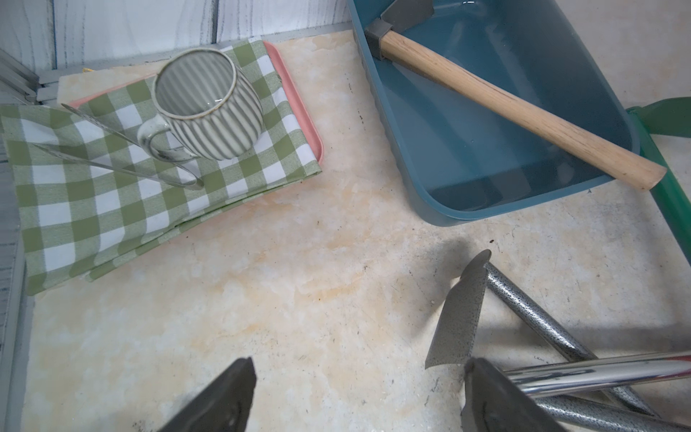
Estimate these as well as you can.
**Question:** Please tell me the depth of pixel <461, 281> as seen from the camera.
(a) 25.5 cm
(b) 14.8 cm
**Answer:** (a)

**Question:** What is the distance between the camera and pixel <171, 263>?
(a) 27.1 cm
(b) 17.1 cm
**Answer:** (a)

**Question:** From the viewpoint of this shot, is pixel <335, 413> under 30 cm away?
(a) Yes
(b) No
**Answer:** (a)

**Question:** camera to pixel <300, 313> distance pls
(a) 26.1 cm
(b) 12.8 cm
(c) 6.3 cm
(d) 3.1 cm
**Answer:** (a)

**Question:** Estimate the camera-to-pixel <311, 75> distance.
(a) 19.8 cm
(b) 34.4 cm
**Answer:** (b)

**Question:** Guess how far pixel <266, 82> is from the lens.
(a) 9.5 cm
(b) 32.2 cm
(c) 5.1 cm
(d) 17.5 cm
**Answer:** (b)

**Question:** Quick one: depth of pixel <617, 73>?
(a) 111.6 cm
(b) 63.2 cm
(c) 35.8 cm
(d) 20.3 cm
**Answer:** (c)

